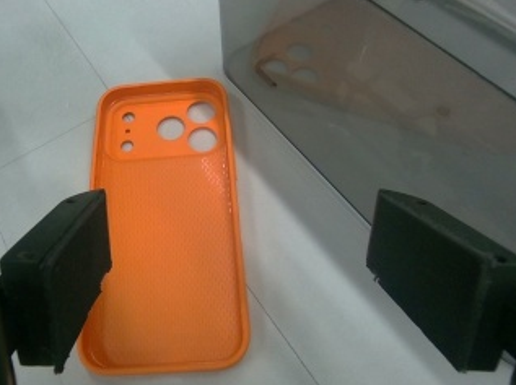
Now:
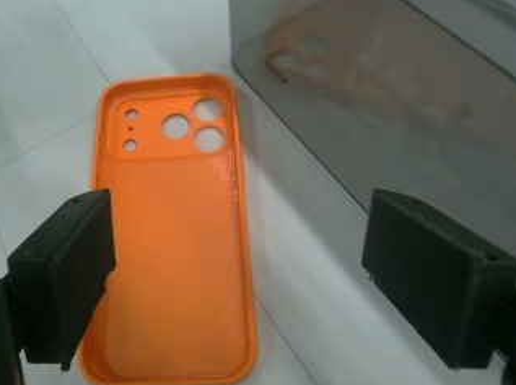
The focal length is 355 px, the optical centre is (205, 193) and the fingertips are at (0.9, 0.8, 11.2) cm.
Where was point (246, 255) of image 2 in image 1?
[238, 249]
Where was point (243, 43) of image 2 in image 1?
[234, 50]
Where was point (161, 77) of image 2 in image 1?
[157, 82]
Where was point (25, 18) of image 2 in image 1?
[26, 29]
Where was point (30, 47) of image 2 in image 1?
[31, 56]
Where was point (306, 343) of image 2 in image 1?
[297, 330]
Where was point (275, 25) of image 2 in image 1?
[265, 34]
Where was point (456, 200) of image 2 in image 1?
[439, 195]
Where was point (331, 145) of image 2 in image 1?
[319, 144]
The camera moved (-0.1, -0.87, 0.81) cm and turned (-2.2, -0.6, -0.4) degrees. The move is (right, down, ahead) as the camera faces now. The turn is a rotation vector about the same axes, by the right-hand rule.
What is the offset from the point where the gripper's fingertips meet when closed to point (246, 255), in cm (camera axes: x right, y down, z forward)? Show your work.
Match in image 1: (238, 249)
Lens distortion: small
Without the rotation = (238, 249) rotated by (2.2, 0.6, 0.4) degrees = (241, 235)
Shift in y = 235 - 255 = -20 px
Pixels from centre = 235 - 193 = 42 px
Depth = (focal length * move down - pixels from centre * move ahead) / shift = (355 * (-0.87) - 42 * 0.81) / (-20) = (-308.85 - 34.02) / (-20) = -342.87 / (-20) = 17.1 cm
Right of the camera = (x - centre x) * depth / focal length = (246 - 205) * 17.1 / 355 = 2.0 cm
Down from the camera = (y - centre y) * depth / focal length = (255 - 193) * 17.1 / 355 = 3.0 cm
From the fingertips = (right, down, depth) - fingertips = (2.0, 3.0, 17.1) - (0.9, 0.8, 11.2) = (1.1, 2.2, 5.9) cm
Between the fingers? no
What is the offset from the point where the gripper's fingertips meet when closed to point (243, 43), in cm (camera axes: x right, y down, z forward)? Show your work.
Match in image 1: (234, 50)
Lens distortion: small
Without the rotation = (234, 50) rotated by (2.2, 0.6, 0.4) degrees = (239, 34)
Shift in y = 34 - 43 = -9 px, too small to triangulate
Estimated depth: about 20.8 cm
Right of the camera = (x - centre x) * depth / focal length = (243 - 205) * 20.8 / 355 = 2.2 cm
Down from the camera = (y - centre y) * depth / focal length = (43 - 193) * 20.8 / 355 = -8.8 cm
From the fingertips = (right, down, depth) - fingertips = (2.2, -8.8, 20.8) - (0.9, 0.8, 11.2) = (1.3, -9.6, 9.6) cm
Between the fingers? no
